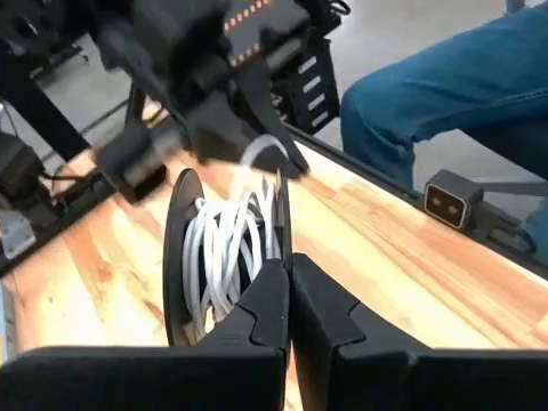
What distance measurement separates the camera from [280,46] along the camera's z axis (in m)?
0.276

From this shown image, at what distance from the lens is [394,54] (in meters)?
1.926

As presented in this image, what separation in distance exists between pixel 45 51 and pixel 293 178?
0.216 metres

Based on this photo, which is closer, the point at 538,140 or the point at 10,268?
the point at 10,268

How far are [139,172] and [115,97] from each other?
103.09 inches

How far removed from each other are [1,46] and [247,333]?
973 mm

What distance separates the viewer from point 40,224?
22.57 inches

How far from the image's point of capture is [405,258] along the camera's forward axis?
390mm

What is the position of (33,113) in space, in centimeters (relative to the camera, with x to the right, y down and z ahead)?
(-58.3, -22.3, 86.3)

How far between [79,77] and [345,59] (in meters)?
2.256

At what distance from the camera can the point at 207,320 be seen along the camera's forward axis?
0.118m

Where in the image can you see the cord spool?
(220, 262)

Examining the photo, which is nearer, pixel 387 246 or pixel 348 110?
pixel 387 246

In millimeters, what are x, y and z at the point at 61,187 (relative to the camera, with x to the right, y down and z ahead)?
(-378, -31, 635)

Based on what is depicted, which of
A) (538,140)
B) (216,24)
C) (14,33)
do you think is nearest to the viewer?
(216,24)

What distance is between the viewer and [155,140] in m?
0.246

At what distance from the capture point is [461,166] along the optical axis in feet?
4.367

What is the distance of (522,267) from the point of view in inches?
13.84
